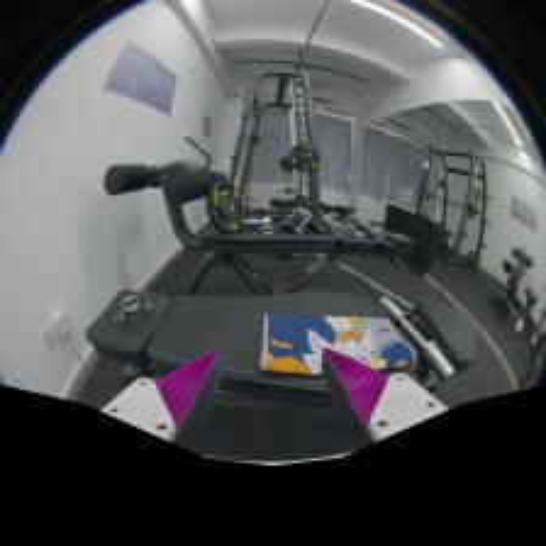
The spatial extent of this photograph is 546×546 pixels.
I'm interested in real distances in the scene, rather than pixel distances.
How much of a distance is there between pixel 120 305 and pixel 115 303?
0.030m

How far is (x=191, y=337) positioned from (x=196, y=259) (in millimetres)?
1793

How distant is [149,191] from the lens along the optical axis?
4.689 ft

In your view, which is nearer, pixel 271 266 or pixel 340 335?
pixel 340 335

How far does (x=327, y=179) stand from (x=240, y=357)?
4897 millimetres

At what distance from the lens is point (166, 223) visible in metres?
1.865

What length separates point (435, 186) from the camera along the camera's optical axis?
370.3cm

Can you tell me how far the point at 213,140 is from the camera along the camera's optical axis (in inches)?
113.04

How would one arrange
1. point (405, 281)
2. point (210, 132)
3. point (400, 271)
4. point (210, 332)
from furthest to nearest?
point (210, 132) → point (400, 271) → point (405, 281) → point (210, 332)

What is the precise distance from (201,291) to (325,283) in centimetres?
105.2

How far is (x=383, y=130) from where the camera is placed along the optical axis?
3.811m

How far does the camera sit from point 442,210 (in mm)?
4006

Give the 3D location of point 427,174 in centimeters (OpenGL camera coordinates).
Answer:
(347.6, 220.2, -343.3)

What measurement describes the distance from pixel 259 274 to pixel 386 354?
1585 mm

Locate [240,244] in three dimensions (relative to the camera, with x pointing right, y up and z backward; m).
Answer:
(-0.149, 0.123, -0.951)

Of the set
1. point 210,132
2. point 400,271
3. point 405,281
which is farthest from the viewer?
point 210,132

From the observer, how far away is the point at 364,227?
1.157 metres

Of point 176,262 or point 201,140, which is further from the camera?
point 201,140

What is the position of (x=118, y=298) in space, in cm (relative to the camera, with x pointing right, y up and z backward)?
(-50.8, -8.6, -55.8)

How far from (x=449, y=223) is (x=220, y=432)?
18.891 ft

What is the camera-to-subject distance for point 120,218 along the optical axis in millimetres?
1093

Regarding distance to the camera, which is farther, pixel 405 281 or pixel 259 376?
pixel 405 281

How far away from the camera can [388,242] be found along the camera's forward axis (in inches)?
40.67
